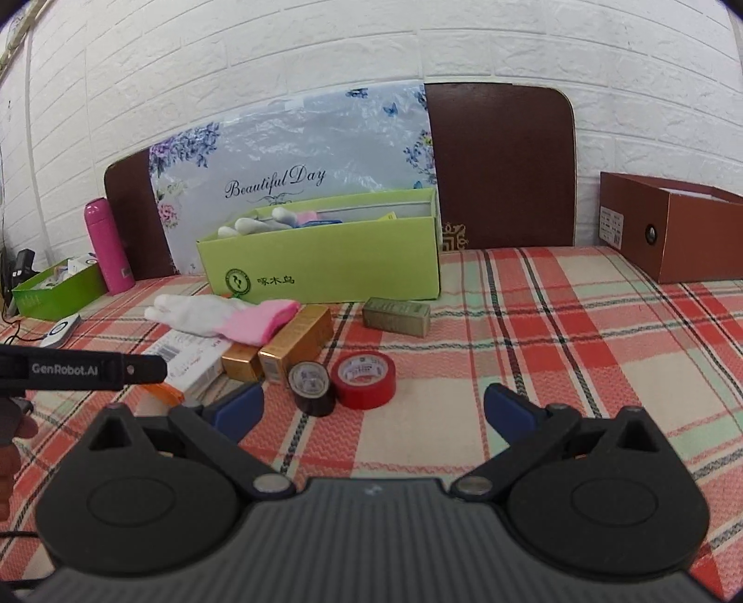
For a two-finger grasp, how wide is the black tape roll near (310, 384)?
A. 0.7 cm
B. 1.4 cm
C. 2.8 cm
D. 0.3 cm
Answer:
C.
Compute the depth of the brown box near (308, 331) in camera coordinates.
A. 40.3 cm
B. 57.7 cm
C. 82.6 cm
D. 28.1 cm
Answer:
D.
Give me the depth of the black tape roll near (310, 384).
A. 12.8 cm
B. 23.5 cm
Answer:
B.
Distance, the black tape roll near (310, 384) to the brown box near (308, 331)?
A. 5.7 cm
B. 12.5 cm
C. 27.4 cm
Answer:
A.
